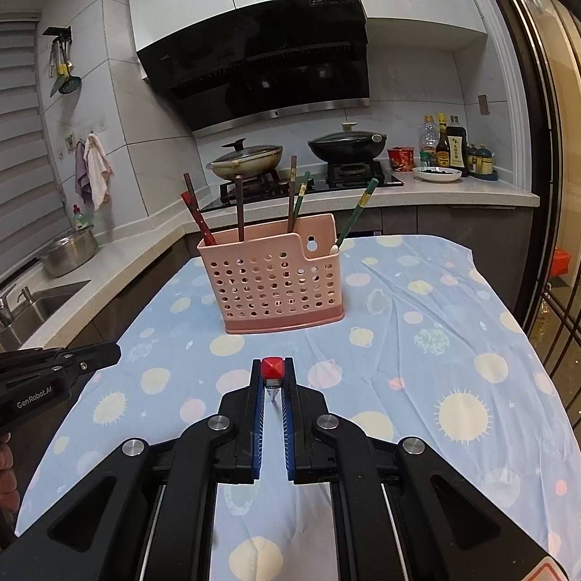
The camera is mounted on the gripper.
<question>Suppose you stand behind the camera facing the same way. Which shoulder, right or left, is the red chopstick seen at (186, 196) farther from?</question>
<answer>Right</answer>
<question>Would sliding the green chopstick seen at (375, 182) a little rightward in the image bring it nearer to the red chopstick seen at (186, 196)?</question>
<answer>No</answer>
